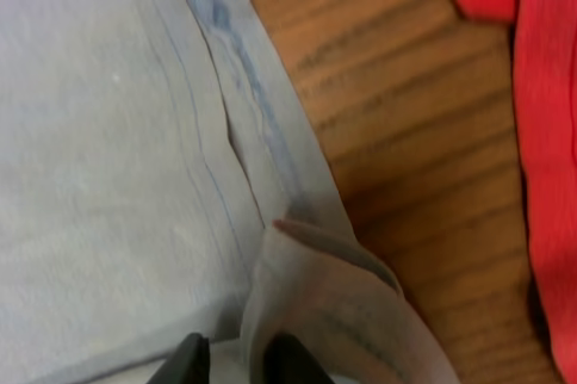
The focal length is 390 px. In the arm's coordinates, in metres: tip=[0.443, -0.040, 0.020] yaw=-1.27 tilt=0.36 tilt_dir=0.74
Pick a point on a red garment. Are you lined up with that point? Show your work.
Red garment: at (570, 30)
Going straight down, the gripper lands at: (252, 318)
Gap right in the image ≈ 0.077 m
Gap up in the image ≈ 0.079 m
Image right, in the arm's axes = (cos(yaw), sin(yaw)) = (cos(-1.27), sin(-1.27)) = (0.296, -0.955)
Image up, in the arm's axes = (-sin(yaw), cos(yaw)) = (0.955, 0.296)
Move = gap right * image right + gap up * image up = 0.077 * (0.296, -0.955) + 0.079 * (0.955, 0.296) = (0.098, -0.050) m
Target = tip + move = (0.443, -0.040) + (0.098, -0.050) = (0.541, -0.090) m
Distance to move = sqrt(0.098^2 + (-0.050)^2) = 0.110 m
Lined up (within 0.02 m)? 0.110 >= 0.02, so no
